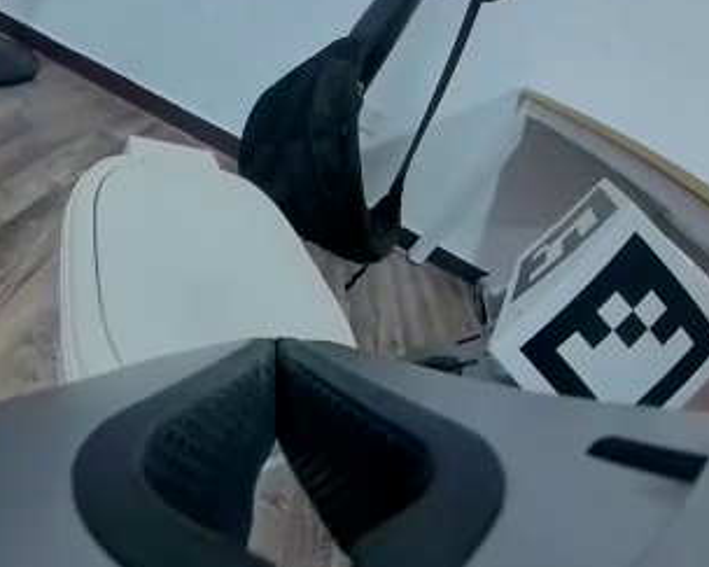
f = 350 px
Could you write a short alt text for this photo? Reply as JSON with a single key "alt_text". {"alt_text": "View past a robot gripper of a black bag with straps, a smooth white rounded object and a white cube with black square markers above a wood-look floor."}
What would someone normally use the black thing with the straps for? Carrying personal belongings
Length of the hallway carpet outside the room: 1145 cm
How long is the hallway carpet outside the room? The hallway carpet outside the room is 1145 cm long.
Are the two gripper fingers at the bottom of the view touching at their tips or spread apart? The gripper fingers are touching at their tips.
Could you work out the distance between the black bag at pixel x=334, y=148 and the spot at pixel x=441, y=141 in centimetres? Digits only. 90.1
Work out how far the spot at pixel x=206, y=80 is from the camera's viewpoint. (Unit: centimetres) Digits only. 99.8
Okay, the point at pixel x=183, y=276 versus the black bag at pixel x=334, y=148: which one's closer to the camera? point at pixel x=183, y=276
